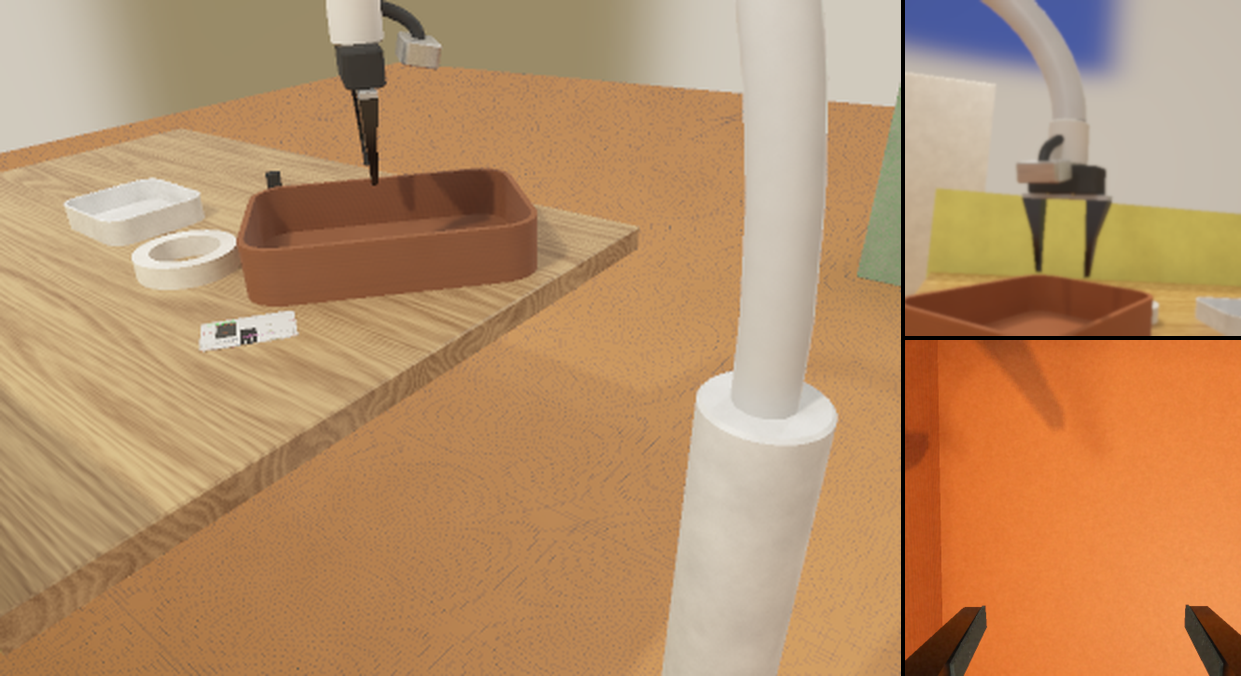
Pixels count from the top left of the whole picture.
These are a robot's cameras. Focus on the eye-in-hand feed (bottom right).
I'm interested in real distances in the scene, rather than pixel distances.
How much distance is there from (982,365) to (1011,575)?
0.348ft

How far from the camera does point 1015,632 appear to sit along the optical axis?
213 millimetres

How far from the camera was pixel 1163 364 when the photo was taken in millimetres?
179

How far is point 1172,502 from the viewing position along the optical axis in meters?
0.19

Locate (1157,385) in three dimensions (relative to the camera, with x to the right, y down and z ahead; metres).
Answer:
(0.040, -0.057, 0.181)

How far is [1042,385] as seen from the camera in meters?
0.18

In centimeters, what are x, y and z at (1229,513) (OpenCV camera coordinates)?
(7.8, 0.3, 19.2)

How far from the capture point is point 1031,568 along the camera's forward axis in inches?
8.04

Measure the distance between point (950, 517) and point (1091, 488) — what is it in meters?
0.07

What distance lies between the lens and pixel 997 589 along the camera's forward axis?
0.21 metres

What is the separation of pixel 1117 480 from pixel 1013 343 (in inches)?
3.19

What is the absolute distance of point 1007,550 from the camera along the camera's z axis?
0.20 metres

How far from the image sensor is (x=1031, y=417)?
0.19m

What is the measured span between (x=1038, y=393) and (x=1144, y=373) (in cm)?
5.1
